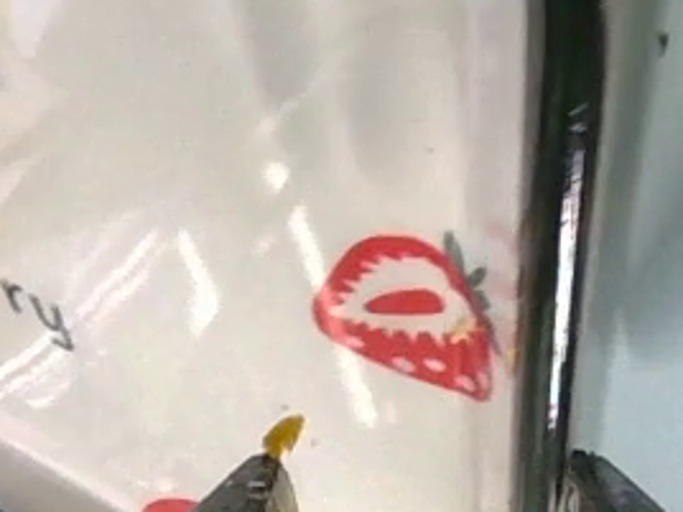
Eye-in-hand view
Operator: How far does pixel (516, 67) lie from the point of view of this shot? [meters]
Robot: about 0.121 meters
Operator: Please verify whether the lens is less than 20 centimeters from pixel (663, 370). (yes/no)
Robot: yes
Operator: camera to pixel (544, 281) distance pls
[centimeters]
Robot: about 12.3 centimeters
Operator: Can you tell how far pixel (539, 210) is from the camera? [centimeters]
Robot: about 11.5 centimeters
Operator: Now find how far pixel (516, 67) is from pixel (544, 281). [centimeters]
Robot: about 2.4 centimeters
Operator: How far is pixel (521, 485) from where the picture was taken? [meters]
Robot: about 0.159 meters
